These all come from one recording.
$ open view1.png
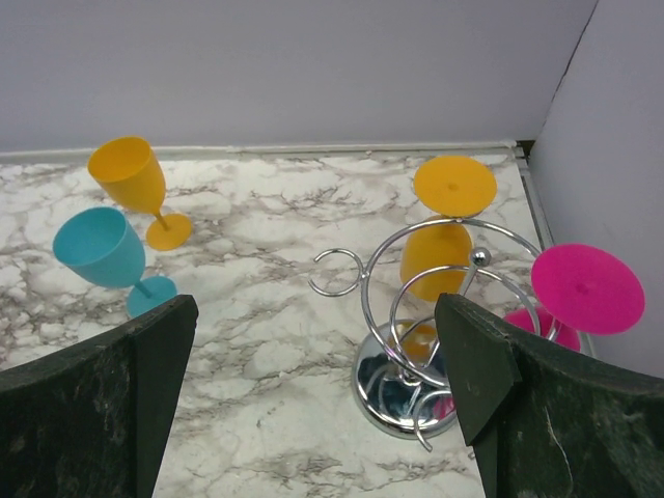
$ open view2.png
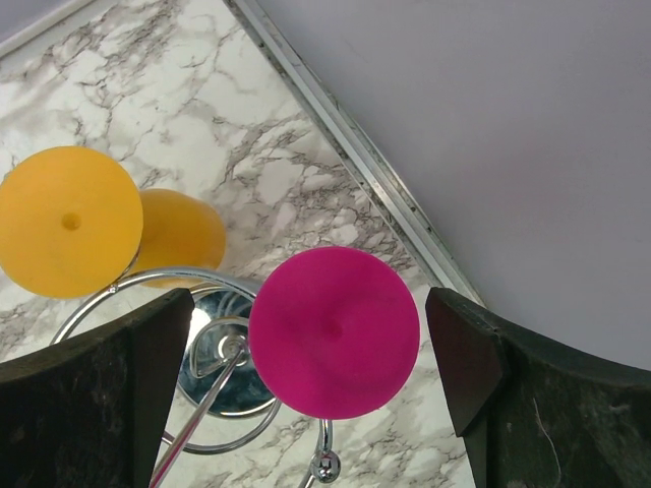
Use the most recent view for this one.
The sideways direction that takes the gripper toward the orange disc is left.
